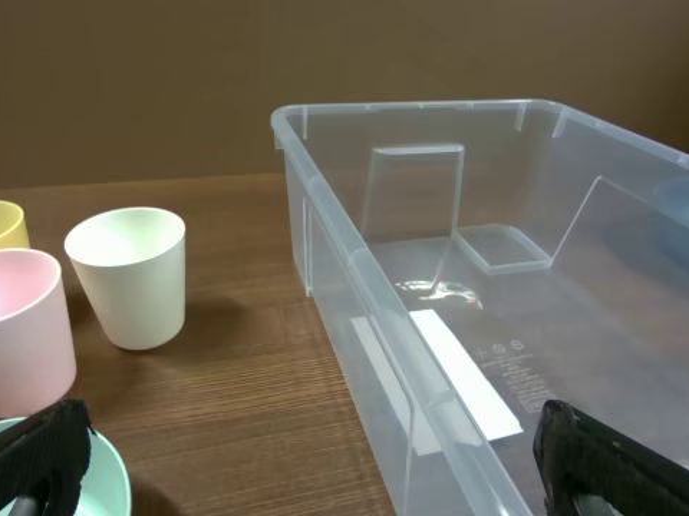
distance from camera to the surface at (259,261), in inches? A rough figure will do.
It's roughly 17 inches from the lens.
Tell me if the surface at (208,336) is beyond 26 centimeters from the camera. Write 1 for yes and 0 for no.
1
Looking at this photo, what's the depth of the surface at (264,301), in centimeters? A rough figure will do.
I'd estimate 38 centimeters.
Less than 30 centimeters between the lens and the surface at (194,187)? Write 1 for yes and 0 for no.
0
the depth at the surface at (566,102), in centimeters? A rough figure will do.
About 67 centimeters from the camera.
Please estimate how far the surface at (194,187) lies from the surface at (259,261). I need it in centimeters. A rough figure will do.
They're about 19 centimeters apart.
